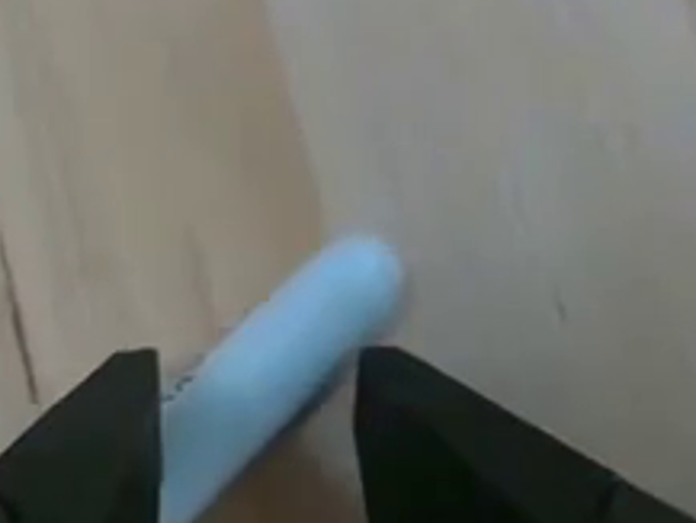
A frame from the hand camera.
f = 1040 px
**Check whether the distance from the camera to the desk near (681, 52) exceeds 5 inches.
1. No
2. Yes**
1

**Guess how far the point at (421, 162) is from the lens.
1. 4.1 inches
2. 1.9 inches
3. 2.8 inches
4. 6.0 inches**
1

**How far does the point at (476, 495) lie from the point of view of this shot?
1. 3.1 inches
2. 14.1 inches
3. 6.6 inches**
1

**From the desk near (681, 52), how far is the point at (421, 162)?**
1.0 inches

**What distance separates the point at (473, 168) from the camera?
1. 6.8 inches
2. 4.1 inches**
2

